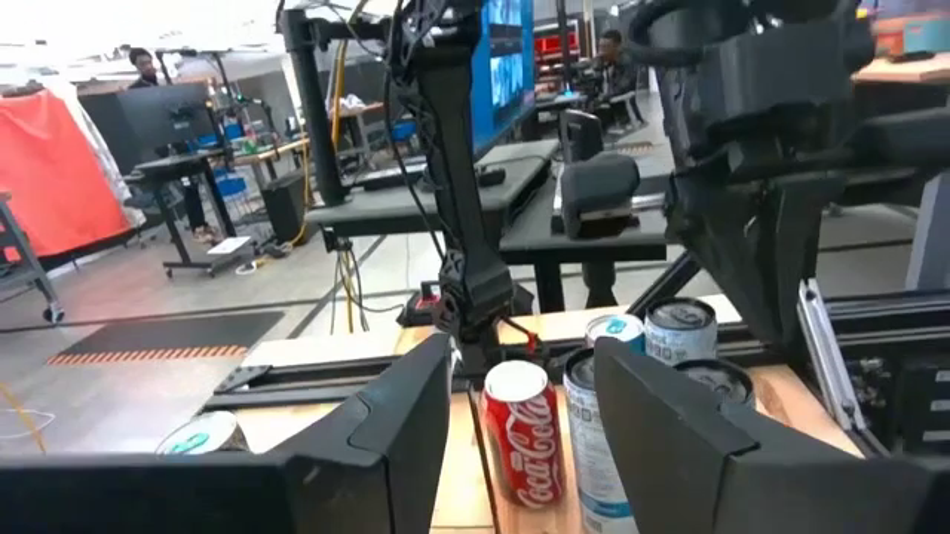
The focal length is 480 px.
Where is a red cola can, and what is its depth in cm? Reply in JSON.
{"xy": [517, 436], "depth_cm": 39.0}
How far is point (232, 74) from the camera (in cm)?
456.4
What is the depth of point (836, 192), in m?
0.226
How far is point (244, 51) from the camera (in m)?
4.798
